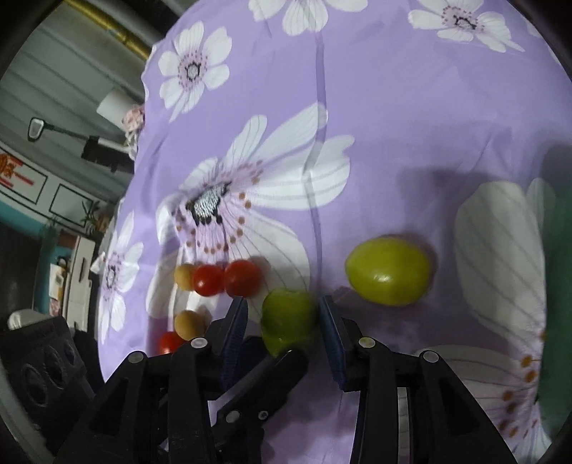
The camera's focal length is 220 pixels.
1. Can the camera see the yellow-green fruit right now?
Yes
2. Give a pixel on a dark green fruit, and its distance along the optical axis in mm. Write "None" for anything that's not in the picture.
(288, 319), 106mm
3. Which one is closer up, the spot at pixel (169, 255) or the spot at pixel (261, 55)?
Pretty sure it's the spot at pixel (169, 255).
